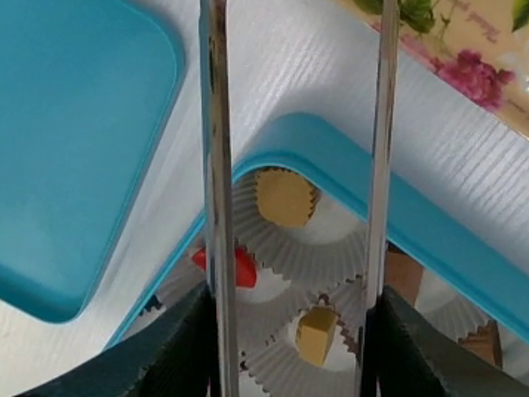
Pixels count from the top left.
**Question:** Which way is the tray located at [3, 91] from the gripper, left or right? Return JSON.
**Answer:** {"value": "left"}

**Question:** how much further forward from the gripper tips to the tray located at [3, 91]
Measure in centimeters. A rough figure will do. Return JSON.
**Answer:** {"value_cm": 15}

